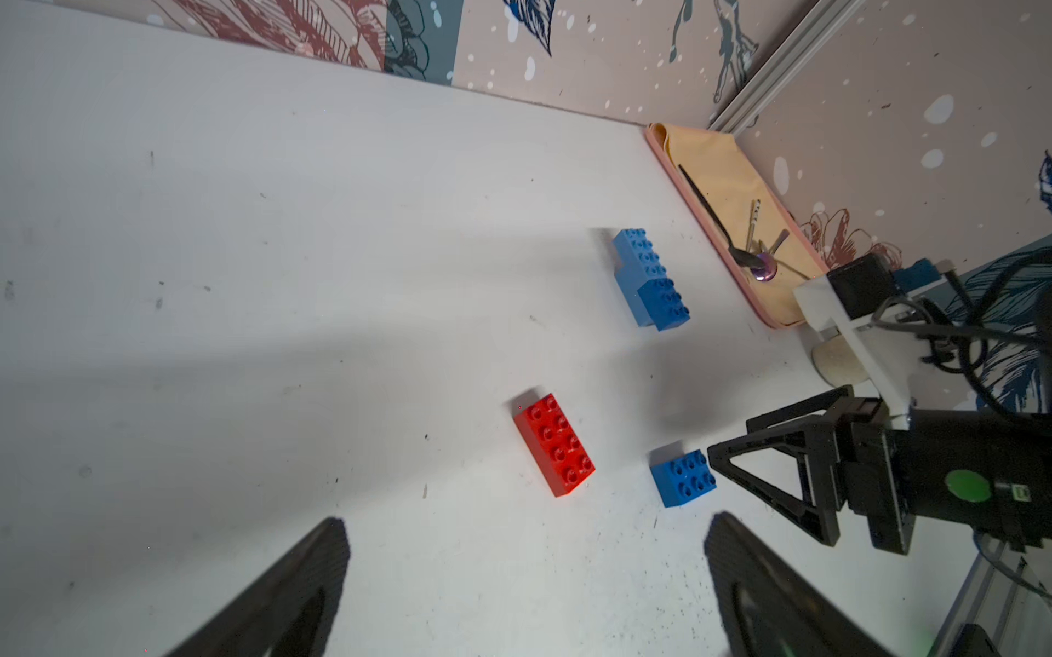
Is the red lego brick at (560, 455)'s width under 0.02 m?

nope

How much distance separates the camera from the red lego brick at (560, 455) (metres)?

It's roughly 0.273 m from the lens.

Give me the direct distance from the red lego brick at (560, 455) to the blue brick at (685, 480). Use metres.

My estimate is 0.118 m.

